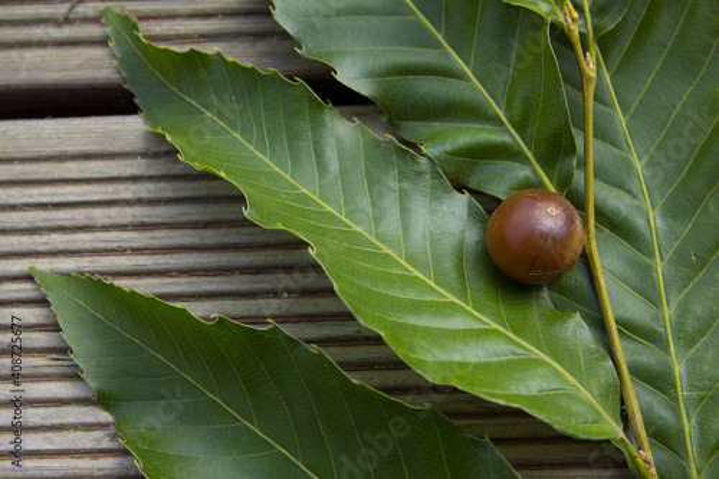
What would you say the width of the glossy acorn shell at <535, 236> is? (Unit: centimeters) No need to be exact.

2 centimeters.

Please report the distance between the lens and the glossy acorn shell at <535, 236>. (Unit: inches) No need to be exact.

8 inches.

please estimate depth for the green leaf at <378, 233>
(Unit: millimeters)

209 millimeters.

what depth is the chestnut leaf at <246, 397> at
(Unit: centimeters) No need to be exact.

21 centimeters.

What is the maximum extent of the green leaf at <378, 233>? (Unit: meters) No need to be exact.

0.14 meters.

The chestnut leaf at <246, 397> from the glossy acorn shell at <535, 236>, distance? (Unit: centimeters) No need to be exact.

7 centimeters.

